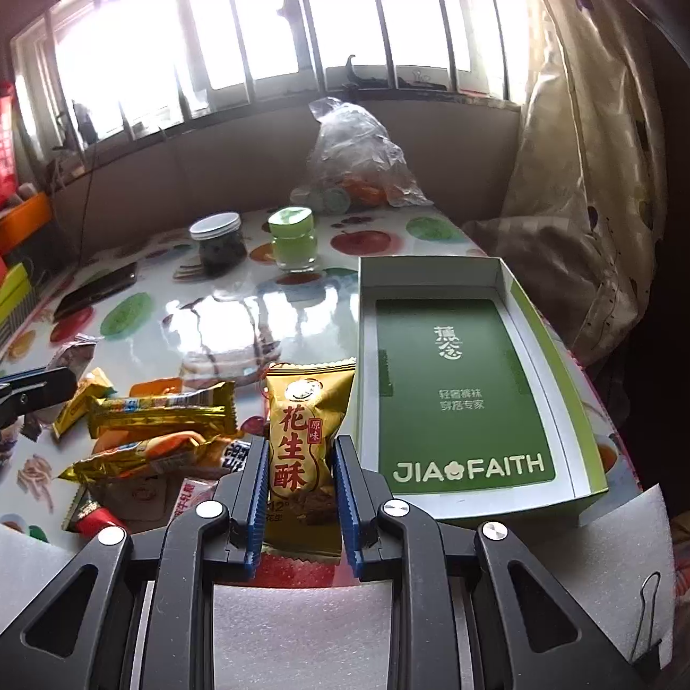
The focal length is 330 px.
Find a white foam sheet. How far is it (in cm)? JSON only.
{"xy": [273, 638], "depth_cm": 11.9}
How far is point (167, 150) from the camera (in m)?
0.54
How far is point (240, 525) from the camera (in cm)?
7.3
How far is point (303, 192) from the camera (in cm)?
50.9
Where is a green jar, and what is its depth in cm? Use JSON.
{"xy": [291, 226], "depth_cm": 34.5}
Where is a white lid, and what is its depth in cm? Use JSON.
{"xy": [220, 224], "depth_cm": 39.0}
